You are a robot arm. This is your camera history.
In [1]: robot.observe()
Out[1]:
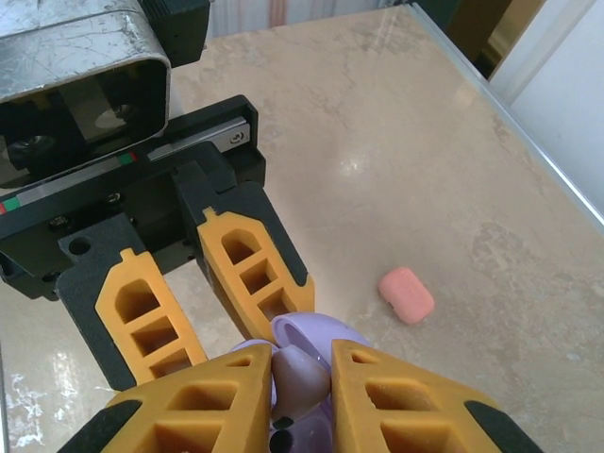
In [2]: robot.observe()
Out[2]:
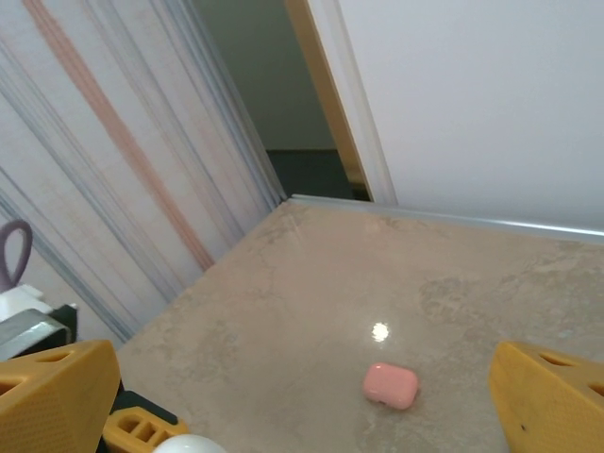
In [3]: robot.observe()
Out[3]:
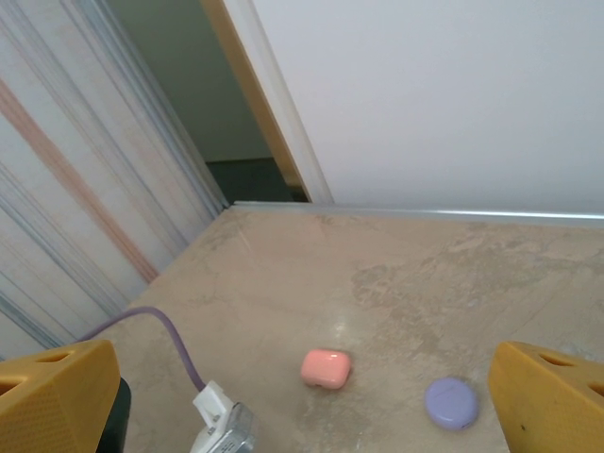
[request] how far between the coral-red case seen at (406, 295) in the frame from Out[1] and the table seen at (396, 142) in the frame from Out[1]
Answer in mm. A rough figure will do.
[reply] Just about 239 mm.
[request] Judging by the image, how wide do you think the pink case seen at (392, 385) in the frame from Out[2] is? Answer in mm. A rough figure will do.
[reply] Somewhere near 58 mm.
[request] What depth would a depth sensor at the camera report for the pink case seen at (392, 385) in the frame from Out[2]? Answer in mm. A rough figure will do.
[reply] I'd estimate 412 mm.
